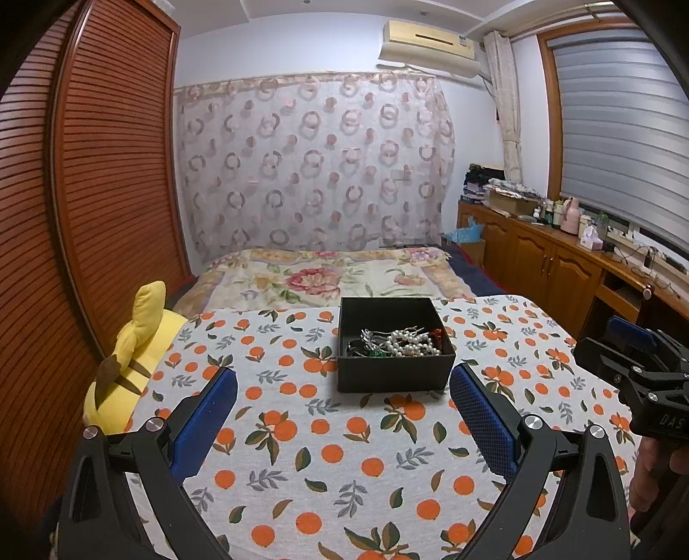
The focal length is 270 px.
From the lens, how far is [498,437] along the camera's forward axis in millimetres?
64

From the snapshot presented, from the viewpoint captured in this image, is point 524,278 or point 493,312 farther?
point 524,278

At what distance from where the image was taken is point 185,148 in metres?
1.663

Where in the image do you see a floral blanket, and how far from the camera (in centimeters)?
[327, 276], 127.6 centimeters

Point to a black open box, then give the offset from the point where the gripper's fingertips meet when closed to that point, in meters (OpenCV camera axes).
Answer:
(394, 375), offset (0.055, 0.055, 0.146)

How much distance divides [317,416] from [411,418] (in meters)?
0.100

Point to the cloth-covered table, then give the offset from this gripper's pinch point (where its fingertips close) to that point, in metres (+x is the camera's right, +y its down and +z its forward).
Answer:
(345, 465), offset (0.001, 0.125, 0.078)

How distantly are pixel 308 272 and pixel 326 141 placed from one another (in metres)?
1.216

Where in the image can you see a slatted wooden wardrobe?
(86,216)

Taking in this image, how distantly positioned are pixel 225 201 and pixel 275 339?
6.458 ft

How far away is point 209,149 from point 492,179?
7.333 ft

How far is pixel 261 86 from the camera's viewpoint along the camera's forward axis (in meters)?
1.552

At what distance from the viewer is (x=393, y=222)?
86.62 inches

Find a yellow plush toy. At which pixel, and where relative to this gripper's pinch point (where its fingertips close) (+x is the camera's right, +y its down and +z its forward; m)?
(129, 366), offset (-0.452, 0.120, 0.276)

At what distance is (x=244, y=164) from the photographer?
183.2 cm

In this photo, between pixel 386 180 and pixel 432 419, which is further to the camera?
pixel 386 180

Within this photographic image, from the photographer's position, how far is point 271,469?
0.201m

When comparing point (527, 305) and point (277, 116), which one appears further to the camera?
point (277, 116)

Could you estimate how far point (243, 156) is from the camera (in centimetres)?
180.2

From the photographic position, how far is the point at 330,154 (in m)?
1.900

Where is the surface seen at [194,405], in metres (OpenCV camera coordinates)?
(-0.054, 0.040, 0.078)

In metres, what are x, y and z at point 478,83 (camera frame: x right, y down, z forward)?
(1.266, -1.975, 1.663)
